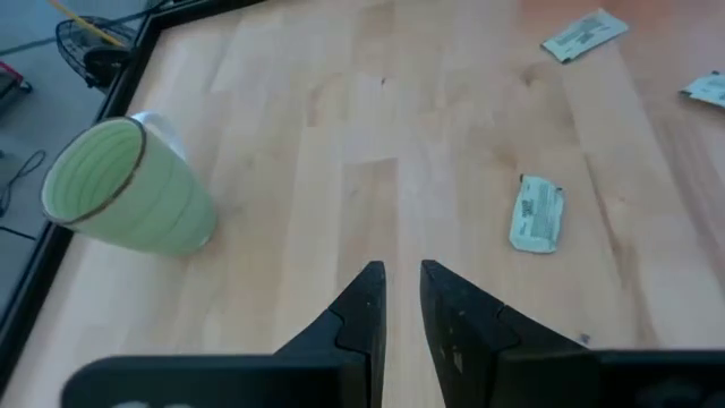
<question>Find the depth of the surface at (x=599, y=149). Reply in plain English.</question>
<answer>Somewhere near 26.5 centimetres.</answer>
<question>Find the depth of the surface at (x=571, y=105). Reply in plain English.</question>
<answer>Somewhere near 28.7 centimetres.</answer>
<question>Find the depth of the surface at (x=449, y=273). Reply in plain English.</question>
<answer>Somewhere near 9.5 centimetres.</answer>
